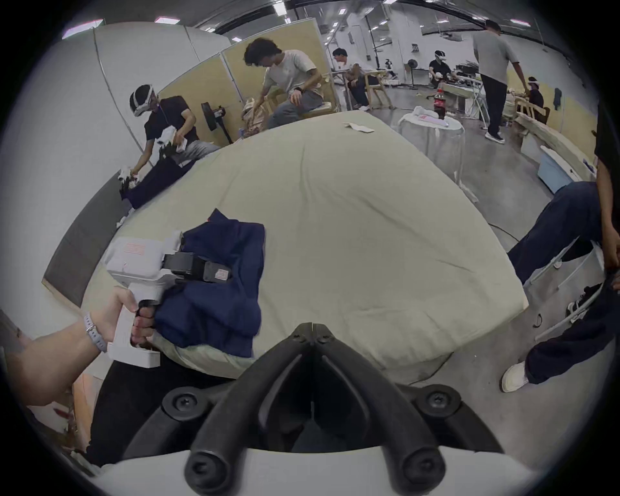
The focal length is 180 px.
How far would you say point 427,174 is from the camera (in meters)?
0.348

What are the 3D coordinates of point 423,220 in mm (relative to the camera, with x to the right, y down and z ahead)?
(195, -47, 275)

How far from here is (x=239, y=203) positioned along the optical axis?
1.467ft

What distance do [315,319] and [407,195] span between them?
286 millimetres

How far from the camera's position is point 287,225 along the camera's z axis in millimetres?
343

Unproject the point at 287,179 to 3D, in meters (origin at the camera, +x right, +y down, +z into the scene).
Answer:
(-0.059, -0.183, 0.463)

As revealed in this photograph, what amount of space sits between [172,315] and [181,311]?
19mm

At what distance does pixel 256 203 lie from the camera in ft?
1.388

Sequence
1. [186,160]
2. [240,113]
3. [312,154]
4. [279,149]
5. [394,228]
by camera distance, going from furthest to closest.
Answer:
[240,113], [186,160], [279,149], [312,154], [394,228]

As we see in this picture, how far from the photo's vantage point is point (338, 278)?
9.93 inches

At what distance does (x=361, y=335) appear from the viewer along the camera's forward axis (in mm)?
197

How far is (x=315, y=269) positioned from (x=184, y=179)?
102.9 centimetres

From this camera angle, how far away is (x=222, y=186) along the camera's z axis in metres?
0.561

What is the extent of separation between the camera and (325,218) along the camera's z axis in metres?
0.333

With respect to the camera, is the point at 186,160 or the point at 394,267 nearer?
the point at 394,267

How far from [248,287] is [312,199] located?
0.219 meters

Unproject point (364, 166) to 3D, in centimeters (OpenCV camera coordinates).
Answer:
(13.6, -20.6, 41.9)

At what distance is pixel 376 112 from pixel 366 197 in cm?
308.4

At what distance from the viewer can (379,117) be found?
212.8 cm

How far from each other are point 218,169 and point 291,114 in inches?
35.98

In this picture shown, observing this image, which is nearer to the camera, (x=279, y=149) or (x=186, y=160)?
(x=279, y=149)

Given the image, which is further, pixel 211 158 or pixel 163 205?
pixel 211 158

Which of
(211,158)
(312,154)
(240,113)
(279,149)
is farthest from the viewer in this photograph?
(240,113)
